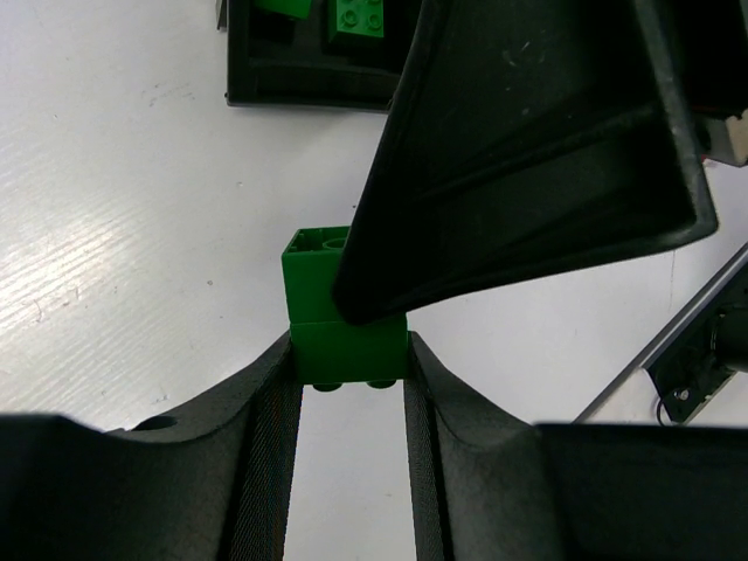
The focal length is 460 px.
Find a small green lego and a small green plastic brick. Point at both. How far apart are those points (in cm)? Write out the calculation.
Small green lego: pixel (354, 20), depth ≈ 28.3 cm
Small green plastic brick: pixel (336, 351), depth ≈ 12.7 cm
Difference across the image ≈ 18.3 cm
Depth difference = 28.3 − 12.7 = 15.6 cm
Distance = √(difference across the image² + depth difference²) = √(18.3² + 15.6²) = 24.0 cm
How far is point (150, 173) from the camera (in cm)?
26.7
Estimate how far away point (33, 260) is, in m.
0.249
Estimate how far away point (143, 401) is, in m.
0.275
